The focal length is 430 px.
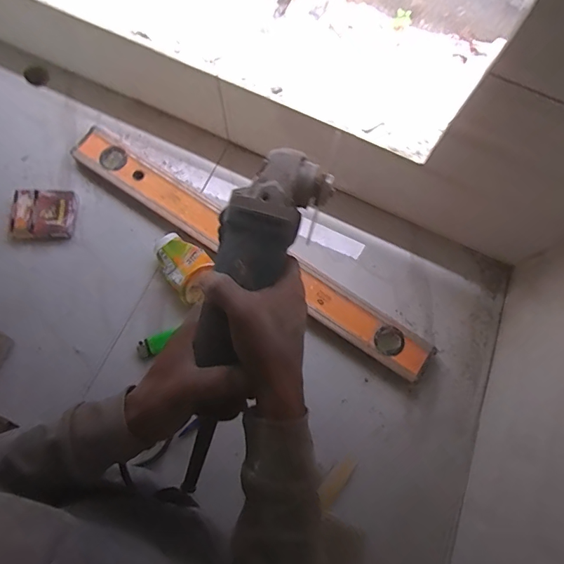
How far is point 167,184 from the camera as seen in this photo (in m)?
0.620

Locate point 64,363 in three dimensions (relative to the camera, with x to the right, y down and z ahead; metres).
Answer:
(-0.298, 0.112, 0.584)

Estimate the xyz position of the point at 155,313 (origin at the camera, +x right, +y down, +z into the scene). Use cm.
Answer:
(-18.1, 4.5, 60.7)

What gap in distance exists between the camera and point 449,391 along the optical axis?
578mm

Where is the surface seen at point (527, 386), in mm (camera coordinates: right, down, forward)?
(281, 120, 486)

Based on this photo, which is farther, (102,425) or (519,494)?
(519,494)

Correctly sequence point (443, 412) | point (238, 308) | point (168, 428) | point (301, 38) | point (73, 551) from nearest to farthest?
point (73, 551) < point (238, 308) < point (168, 428) < point (443, 412) < point (301, 38)

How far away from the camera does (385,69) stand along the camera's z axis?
1.815m

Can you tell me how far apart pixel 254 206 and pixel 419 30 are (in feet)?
5.940

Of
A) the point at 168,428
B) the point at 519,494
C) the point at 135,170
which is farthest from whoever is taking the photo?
the point at 135,170

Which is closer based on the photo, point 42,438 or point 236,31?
point 42,438

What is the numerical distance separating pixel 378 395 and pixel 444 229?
25.2cm

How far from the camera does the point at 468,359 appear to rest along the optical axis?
1.943 feet

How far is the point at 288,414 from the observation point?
0.327 meters

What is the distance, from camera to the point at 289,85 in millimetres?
1928

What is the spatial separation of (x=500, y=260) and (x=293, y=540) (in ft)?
1.551

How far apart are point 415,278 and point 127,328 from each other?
421 millimetres

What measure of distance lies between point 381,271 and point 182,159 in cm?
35.9

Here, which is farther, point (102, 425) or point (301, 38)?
point (301, 38)

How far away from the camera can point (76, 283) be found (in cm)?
61.3

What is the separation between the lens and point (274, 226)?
356mm

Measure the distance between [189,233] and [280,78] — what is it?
157.2 centimetres

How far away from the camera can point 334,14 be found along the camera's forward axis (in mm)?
1834
